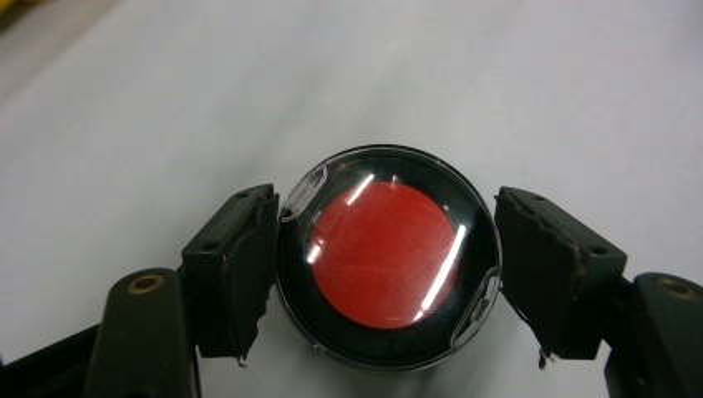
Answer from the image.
To fit around the red disc at [382, 252], the fingers should spread thirty-five millimetres.
